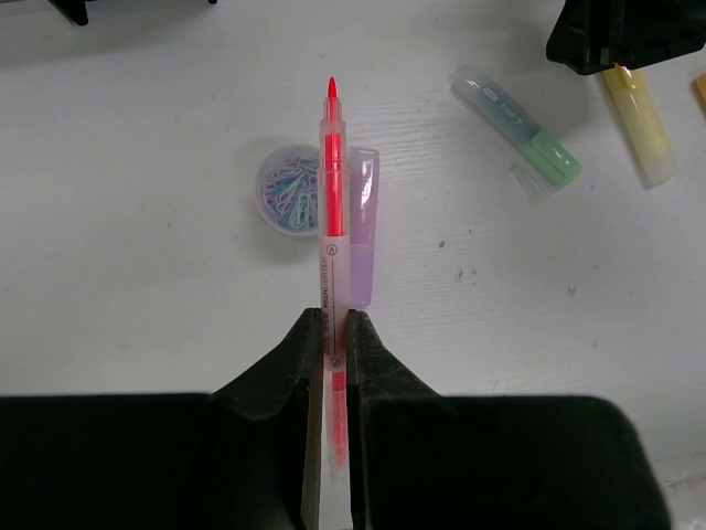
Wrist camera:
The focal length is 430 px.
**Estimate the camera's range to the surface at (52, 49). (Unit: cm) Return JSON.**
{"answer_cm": 32.3}

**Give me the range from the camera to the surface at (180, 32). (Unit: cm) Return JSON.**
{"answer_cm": 32.7}

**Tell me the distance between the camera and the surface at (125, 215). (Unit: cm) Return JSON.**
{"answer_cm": 32.2}

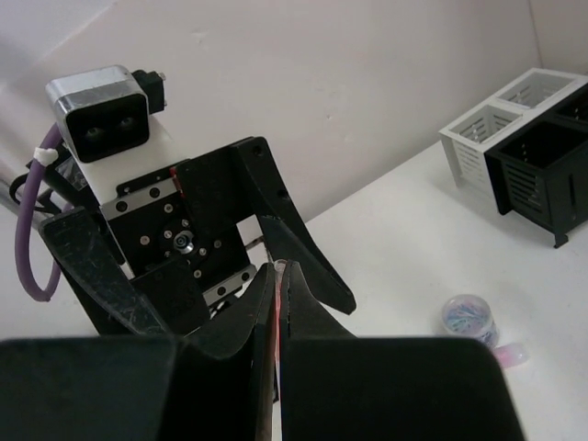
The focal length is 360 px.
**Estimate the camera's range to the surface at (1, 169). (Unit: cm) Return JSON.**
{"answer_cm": 71.3}

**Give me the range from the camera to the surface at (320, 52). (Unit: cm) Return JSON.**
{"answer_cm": 70.2}

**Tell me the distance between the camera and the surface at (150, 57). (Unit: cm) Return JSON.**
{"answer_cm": 65.6}

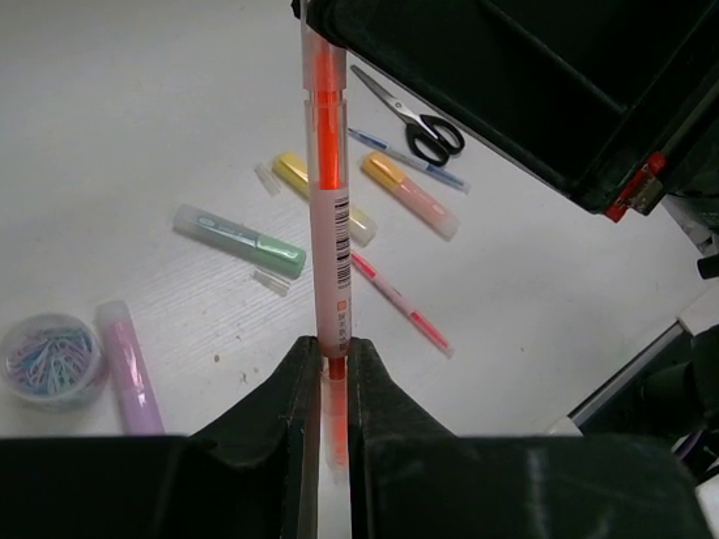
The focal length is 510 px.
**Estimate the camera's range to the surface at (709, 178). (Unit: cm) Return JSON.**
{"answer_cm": 17.2}

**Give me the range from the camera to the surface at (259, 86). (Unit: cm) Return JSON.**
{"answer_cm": 53.7}

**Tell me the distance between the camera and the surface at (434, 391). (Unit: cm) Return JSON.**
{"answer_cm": 45.1}

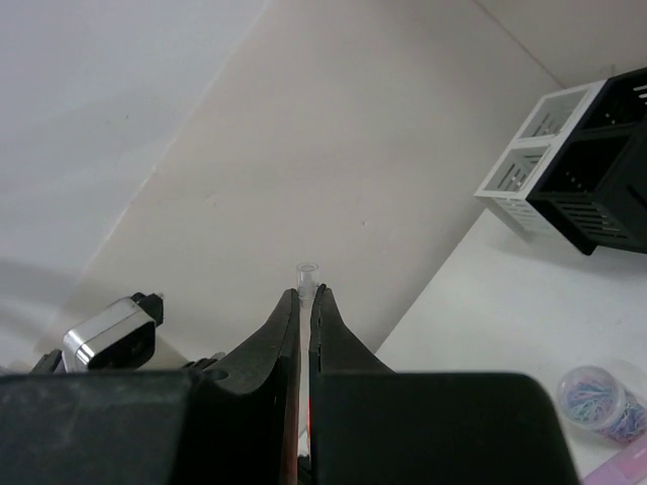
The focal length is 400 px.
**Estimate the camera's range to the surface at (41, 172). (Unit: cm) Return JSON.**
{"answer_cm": 69.2}

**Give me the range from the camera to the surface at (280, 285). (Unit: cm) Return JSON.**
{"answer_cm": 78.8}

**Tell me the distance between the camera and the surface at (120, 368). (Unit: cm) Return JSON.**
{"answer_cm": 22.8}

